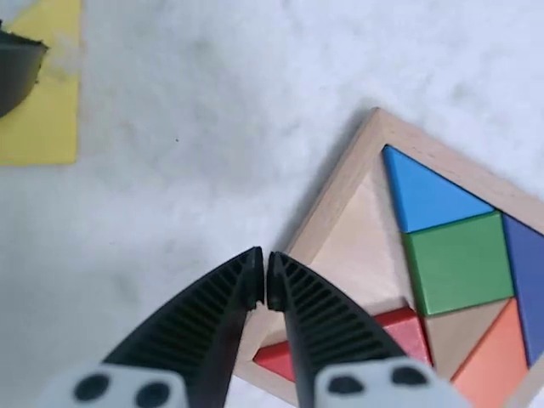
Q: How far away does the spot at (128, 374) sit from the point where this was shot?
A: The estimated depth of the spot at (128, 374) from the camera is 2.9 inches.
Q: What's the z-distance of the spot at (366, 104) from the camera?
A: The spot at (366, 104) sits 5.7 inches from the camera.
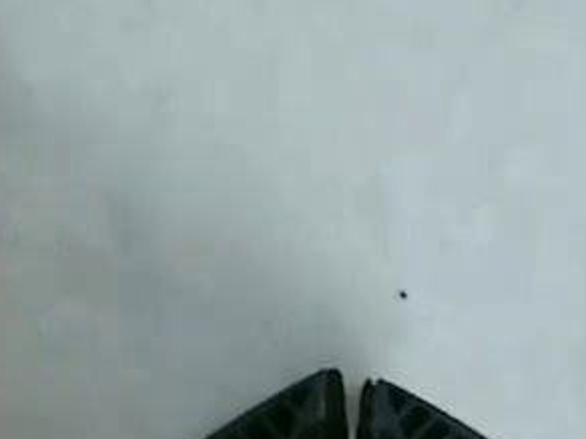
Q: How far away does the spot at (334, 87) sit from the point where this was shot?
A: The estimated depth of the spot at (334, 87) from the camera is 4.5 inches.
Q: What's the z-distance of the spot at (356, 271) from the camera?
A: The spot at (356, 271) sits 4.7 inches from the camera.
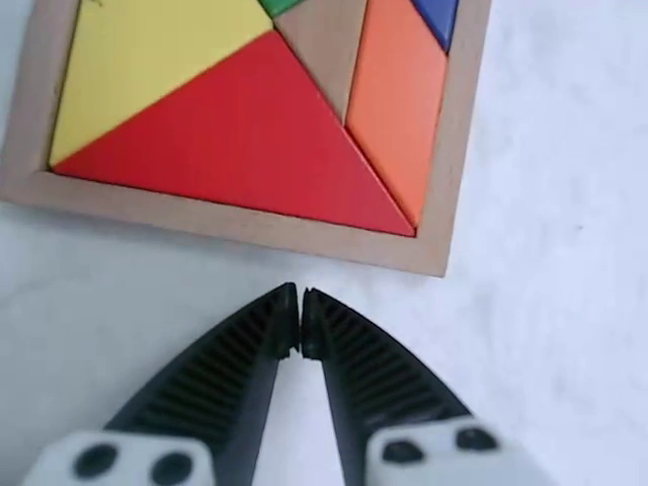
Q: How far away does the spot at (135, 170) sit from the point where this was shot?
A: The estimated depth of the spot at (135, 170) from the camera is 4.7 inches.
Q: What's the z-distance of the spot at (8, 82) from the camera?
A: The spot at (8, 82) sits 4.8 inches from the camera.
